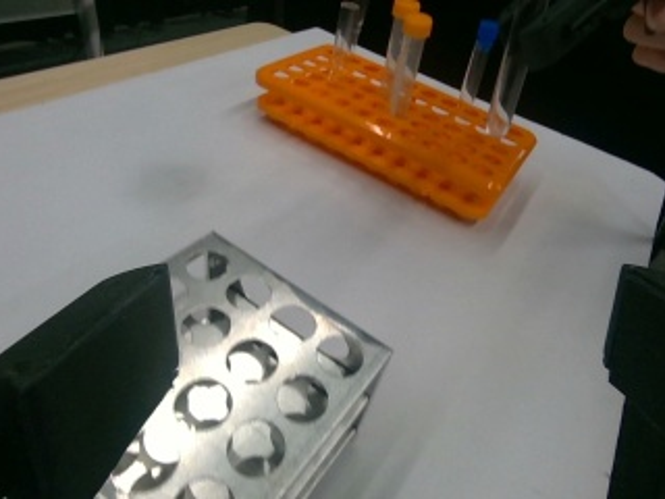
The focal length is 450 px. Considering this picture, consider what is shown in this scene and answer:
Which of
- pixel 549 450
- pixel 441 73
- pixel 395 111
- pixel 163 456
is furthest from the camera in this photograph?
pixel 441 73

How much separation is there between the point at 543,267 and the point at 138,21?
229.8cm

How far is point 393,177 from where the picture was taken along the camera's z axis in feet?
1.247

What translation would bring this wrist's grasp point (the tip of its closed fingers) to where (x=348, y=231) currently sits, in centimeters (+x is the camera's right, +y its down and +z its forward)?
(-0.2, -2.0, 23.0)

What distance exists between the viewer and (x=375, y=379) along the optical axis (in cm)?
17.8

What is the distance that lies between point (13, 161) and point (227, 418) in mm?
299

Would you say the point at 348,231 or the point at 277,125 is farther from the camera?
the point at 277,125

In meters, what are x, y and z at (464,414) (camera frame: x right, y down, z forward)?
(0.074, 0.092, 0.248)

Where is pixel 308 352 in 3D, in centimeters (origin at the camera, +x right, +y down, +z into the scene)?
(-0.9, 3.9, 17.3)

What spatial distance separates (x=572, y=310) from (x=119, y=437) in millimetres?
325

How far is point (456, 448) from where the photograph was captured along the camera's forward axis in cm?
23.3

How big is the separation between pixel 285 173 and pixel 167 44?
0.325m

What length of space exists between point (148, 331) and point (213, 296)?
11.0 cm

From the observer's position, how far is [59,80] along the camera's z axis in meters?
0.470

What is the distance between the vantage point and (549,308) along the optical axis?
1.045 feet

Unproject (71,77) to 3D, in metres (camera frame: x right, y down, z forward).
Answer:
(-0.273, -0.180, 0.477)

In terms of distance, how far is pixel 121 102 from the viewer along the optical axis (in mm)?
419

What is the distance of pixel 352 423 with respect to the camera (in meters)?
0.194

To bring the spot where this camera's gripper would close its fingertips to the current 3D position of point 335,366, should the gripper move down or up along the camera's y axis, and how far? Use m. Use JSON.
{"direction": "down", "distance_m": 0.038}

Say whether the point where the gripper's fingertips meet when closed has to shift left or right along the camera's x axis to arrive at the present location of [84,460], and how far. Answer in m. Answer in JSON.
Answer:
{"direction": "left", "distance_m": 0.049}

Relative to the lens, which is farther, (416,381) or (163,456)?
(416,381)

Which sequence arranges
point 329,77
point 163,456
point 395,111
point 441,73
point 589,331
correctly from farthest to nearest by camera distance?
point 441,73 → point 329,77 → point 395,111 → point 589,331 → point 163,456

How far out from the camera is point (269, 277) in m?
0.197

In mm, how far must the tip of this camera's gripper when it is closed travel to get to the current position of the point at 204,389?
84

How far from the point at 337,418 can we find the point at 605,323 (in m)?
0.252

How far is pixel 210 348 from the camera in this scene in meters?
0.167

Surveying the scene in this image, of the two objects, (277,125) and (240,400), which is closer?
(240,400)
